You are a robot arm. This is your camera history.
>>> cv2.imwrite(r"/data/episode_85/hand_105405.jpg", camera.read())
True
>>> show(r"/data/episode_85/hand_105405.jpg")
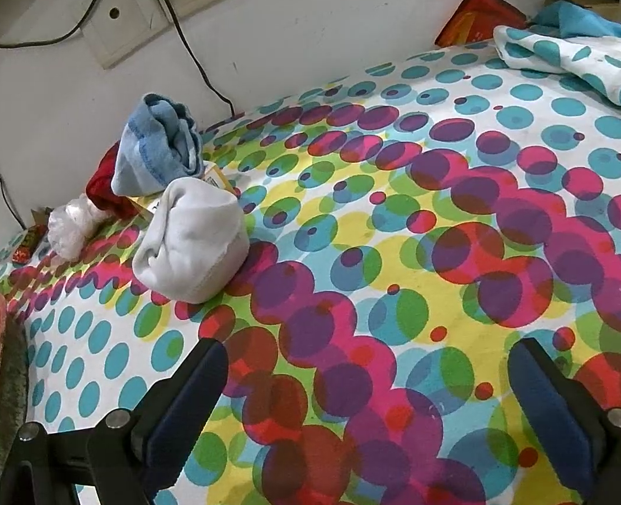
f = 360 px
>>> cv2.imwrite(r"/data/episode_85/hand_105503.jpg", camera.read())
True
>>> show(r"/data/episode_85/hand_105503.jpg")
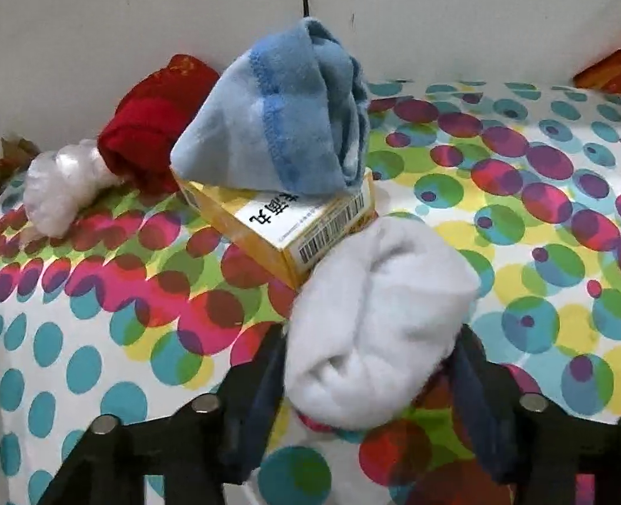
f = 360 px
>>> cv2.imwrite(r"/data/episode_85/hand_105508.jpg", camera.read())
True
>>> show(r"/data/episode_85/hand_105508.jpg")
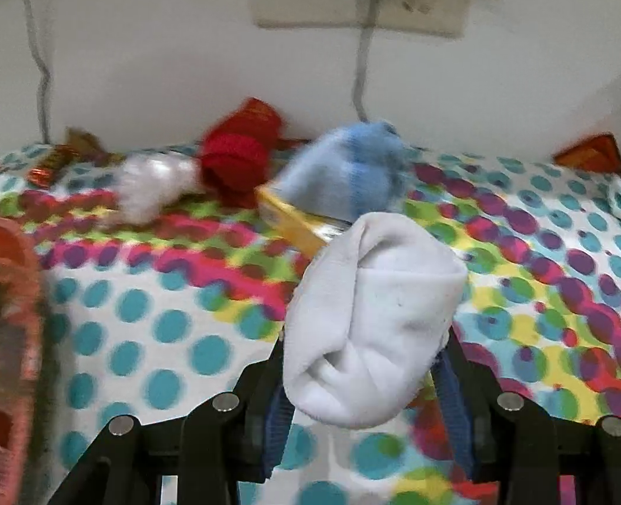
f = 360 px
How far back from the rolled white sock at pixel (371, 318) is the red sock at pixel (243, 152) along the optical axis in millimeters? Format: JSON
{"estimate_mm": 163}
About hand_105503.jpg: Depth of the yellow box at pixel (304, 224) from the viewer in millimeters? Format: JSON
{"estimate_mm": 128}
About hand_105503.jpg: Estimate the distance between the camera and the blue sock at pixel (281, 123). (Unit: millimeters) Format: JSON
{"estimate_mm": 109}
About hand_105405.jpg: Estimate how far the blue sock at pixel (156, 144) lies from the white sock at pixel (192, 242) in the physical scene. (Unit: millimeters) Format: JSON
{"estimate_mm": 73}
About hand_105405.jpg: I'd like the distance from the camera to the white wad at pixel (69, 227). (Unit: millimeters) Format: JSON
{"estimate_mm": 292}
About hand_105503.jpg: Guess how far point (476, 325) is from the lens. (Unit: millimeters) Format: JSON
{"estimate_mm": 124}
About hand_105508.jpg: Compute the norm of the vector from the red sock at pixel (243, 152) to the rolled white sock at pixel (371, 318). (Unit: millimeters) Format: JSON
{"estimate_mm": 195}
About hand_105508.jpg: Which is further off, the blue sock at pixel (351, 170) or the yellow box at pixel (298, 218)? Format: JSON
{"estimate": "yellow box"}
